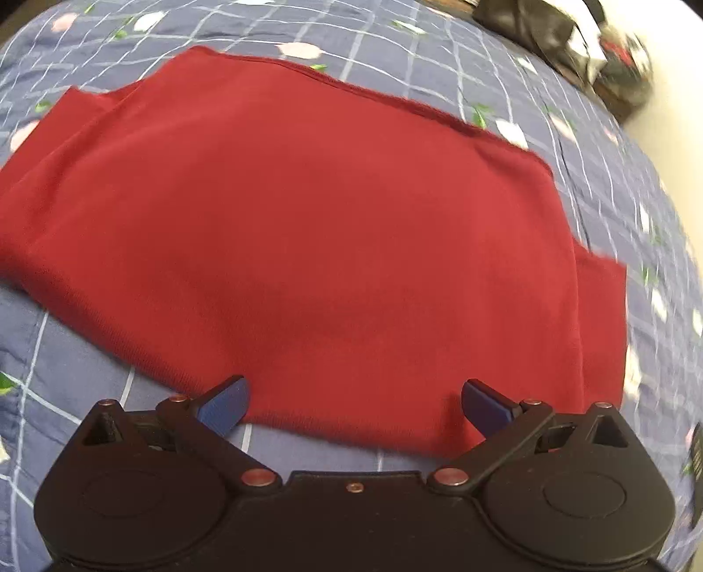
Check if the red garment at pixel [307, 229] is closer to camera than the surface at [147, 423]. No.
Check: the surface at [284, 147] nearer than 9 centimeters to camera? No.
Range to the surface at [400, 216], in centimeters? Roughly 20.2 centimeters.
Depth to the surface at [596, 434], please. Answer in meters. Roughly 0.071 meters.
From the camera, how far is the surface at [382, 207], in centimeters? Roughly 20.1 centimeters.
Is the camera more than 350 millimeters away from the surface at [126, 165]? No.
